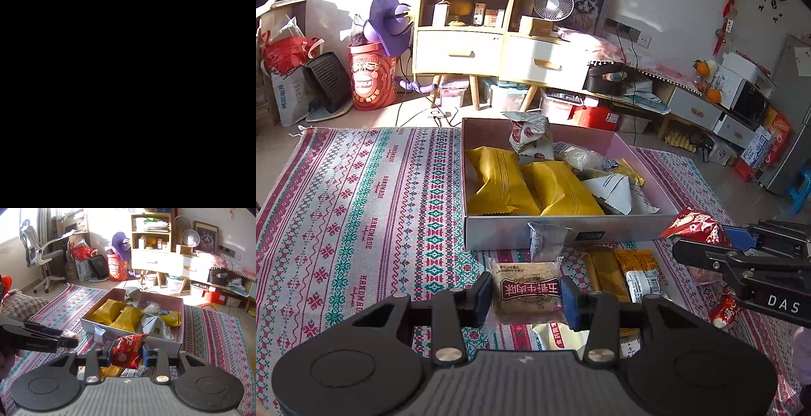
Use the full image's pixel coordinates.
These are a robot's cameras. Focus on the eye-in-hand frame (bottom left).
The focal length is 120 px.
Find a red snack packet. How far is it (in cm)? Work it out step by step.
Pixel: (128, 352)
Opposite edges: (123, 368), (131, 334)
Apparent size = sqrt((131 - 123)**2 + (368 - 334)**2) = 35 px
Real size ~ 3.6 cm
Depth = focal length * real size / apparent size = 120 * 3.6 / 35 = 12.3 cm
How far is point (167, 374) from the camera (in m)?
0.059
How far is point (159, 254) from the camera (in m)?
0.980
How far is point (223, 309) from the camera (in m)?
0.889
